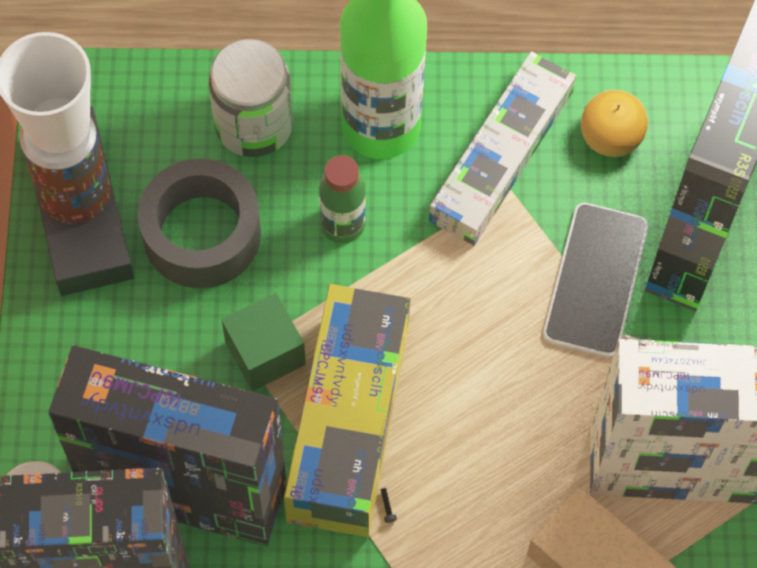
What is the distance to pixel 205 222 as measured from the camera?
75.33 inches

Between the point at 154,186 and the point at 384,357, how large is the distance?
0.912 feet

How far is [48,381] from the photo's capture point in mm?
1850

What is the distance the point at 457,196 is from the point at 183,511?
0.389 metres

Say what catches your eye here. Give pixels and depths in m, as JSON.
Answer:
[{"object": "box", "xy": [501, 148], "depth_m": 1.905}]

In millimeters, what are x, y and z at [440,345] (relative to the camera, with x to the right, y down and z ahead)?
(57, 56, 1866)

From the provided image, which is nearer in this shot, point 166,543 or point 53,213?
point 166,543

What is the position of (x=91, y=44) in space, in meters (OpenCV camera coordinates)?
(-0.404, -0.336, 2.866)

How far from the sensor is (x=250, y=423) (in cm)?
159.8

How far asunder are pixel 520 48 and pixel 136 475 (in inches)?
58.46

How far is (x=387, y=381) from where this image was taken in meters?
1.771

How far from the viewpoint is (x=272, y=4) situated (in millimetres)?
2894

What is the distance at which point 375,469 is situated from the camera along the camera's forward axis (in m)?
1.739

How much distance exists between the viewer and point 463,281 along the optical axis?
6.203 ft

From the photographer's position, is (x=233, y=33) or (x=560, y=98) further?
(x=233, y=33)

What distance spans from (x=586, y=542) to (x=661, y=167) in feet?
1.297

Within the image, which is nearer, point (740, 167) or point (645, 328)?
point (740, 167)

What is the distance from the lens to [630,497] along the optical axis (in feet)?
5.941
